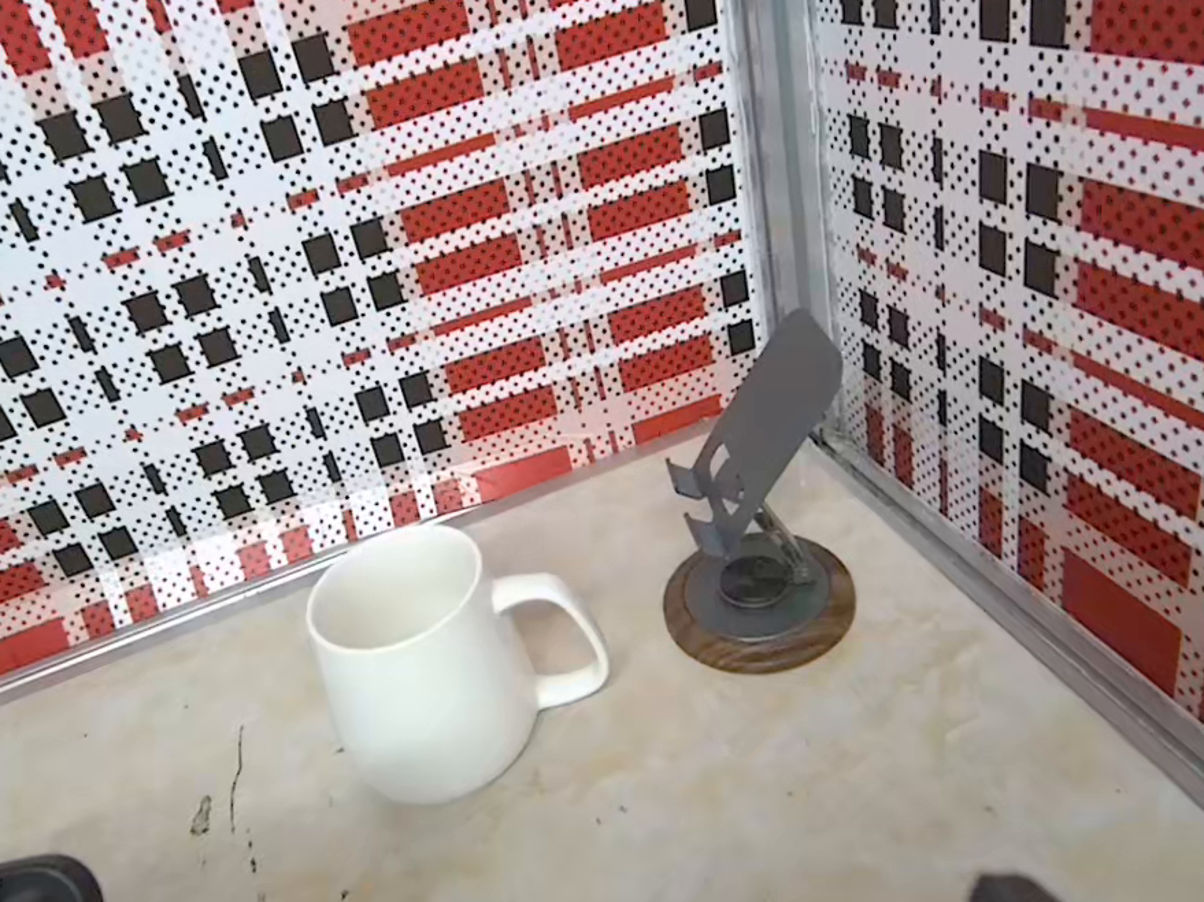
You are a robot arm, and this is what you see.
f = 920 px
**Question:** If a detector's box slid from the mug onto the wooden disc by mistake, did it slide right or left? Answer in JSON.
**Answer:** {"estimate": "right"}

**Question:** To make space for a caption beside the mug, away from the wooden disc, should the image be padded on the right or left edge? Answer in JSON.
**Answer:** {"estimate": "left"}

